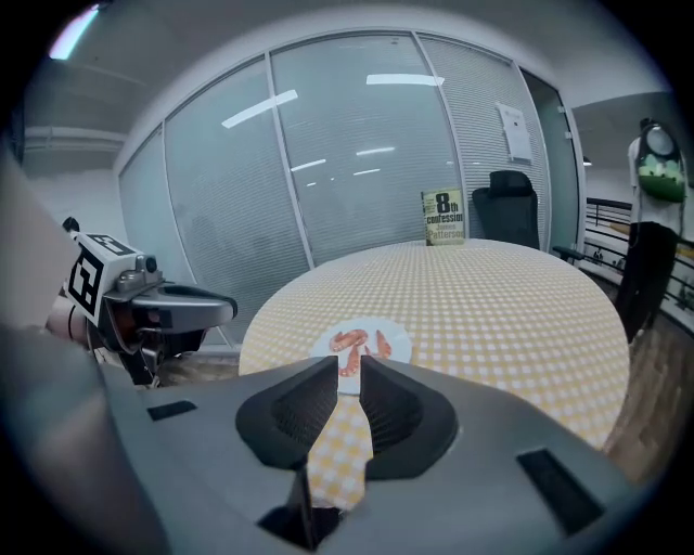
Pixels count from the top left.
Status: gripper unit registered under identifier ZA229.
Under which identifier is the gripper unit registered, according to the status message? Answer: The gripper unit is registered under the identifier ZA229.
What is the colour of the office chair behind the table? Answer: Black.
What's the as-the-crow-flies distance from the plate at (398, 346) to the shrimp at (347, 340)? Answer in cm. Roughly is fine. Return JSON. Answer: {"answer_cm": 8}
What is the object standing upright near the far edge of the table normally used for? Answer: It is a book, which is normally used for reading.
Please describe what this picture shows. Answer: The picture shows a wide-angle view from a gripper over a round table with a checked tablecloth, on which there are a plate of food and an upright item, with glass partitions in the background.
